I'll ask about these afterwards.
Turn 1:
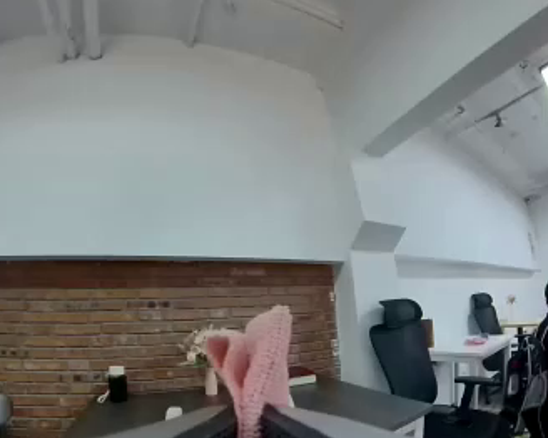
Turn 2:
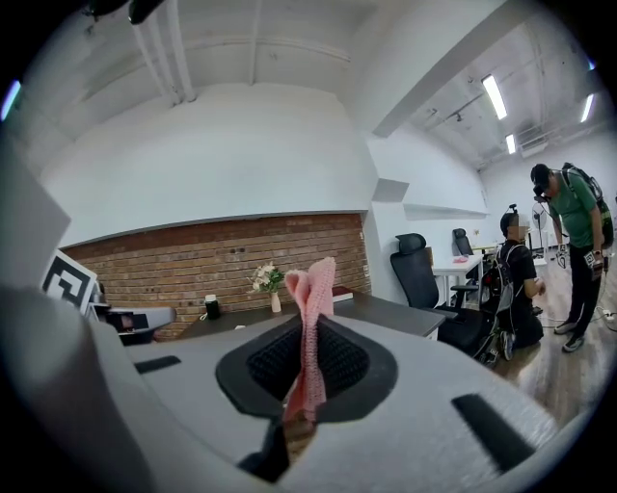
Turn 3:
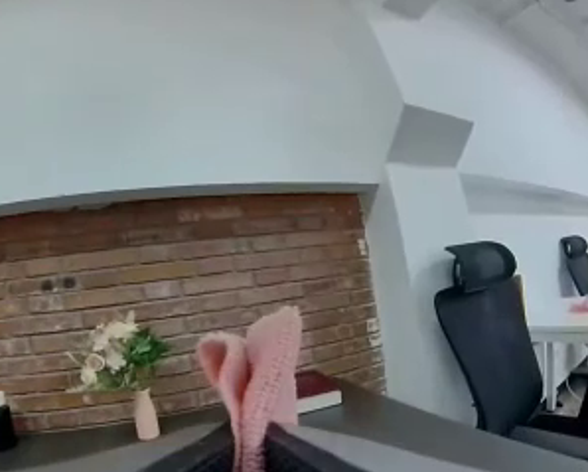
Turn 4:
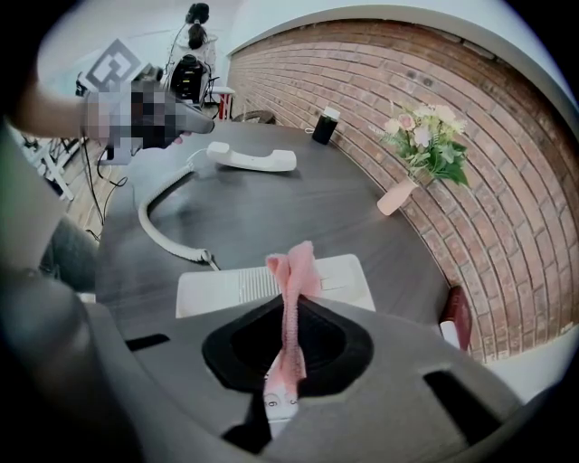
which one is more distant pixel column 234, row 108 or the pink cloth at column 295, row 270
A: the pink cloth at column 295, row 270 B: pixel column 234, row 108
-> B
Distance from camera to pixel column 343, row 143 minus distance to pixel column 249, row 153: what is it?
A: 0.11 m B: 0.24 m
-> B
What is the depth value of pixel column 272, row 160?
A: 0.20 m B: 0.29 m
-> B
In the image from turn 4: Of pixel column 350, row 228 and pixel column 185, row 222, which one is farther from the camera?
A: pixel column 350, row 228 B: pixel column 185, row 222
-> A
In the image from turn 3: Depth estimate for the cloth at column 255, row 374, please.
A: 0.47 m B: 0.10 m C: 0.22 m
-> B
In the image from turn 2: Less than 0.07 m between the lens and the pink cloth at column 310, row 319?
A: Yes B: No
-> B
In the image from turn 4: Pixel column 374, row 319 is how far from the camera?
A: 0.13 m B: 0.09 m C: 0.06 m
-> C
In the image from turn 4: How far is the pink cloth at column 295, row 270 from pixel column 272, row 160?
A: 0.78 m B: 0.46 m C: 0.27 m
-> C
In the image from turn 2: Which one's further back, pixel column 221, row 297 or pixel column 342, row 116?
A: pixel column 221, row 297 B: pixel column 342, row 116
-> B
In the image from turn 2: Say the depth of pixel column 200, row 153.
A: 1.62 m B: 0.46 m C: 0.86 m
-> C
